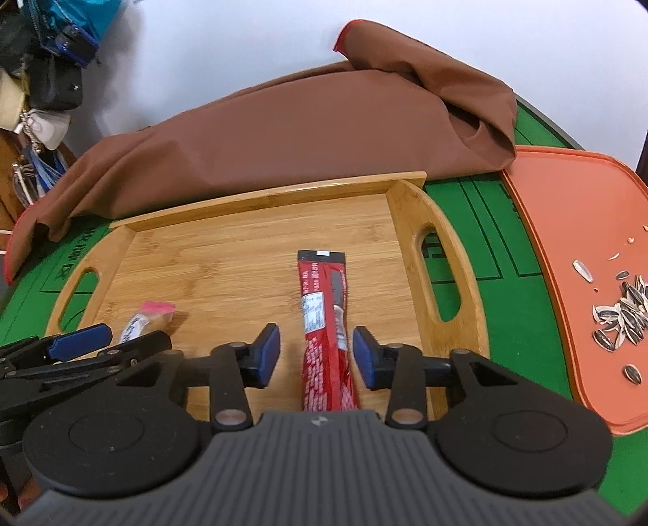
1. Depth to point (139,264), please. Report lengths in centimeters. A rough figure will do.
roughly 28 centimeters
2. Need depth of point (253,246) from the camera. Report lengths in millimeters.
roughly 267 millimeters
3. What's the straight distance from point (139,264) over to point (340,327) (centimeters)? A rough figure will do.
roughly 23 centimeters
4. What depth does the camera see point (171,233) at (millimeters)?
roughly 305 millimeters
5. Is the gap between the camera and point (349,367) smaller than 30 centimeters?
yes
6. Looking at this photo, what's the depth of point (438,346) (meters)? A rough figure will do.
roughly 0.17 meters
